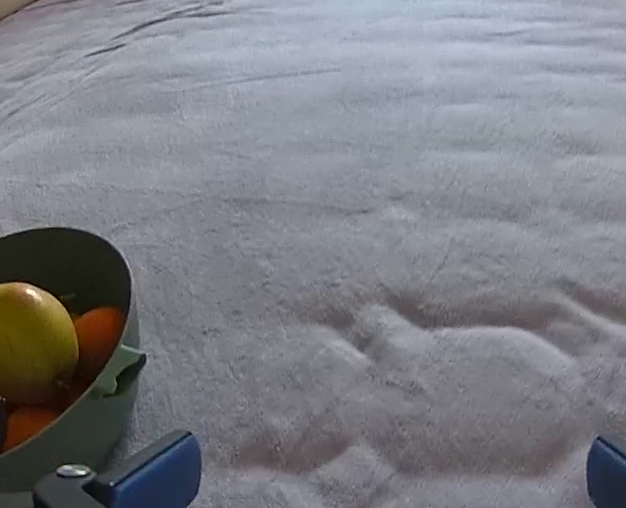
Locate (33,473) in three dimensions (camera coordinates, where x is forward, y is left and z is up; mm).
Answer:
(273, 149, -109)

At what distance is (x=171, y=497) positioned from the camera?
0.113 metres

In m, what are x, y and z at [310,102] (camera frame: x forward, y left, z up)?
(0.688, 0.005, 0.177)

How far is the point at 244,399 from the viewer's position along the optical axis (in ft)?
1.169

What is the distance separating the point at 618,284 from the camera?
0.388 meters

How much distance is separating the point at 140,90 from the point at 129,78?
74 mm

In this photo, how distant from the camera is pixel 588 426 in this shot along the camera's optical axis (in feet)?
1.005

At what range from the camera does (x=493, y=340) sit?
0.367 m

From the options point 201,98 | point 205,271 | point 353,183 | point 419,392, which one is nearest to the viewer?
point 419,392

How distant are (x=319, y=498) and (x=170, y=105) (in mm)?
569

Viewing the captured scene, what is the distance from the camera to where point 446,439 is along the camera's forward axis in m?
0.315

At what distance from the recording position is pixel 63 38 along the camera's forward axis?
3.694ft

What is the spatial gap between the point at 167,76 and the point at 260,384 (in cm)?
59.8

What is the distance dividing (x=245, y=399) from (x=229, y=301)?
0.094 m

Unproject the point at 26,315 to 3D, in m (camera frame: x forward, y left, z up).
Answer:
(0.294, 0.155, -0.030)

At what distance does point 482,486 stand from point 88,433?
8.38 inches

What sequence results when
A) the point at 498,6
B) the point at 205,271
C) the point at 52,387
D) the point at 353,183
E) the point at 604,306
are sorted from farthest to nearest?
the point at 498,6 → the point at 353,183 → the point at 205,271 → the point at 604,306 → the point at 52,387

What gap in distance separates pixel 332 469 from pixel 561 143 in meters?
0.410

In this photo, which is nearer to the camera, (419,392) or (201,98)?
(419,392)

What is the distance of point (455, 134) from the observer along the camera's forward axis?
1.930 ft

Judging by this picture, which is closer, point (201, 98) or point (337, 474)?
point (337, 474)

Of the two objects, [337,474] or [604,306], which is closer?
[337,474]

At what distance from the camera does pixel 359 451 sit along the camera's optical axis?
322mm
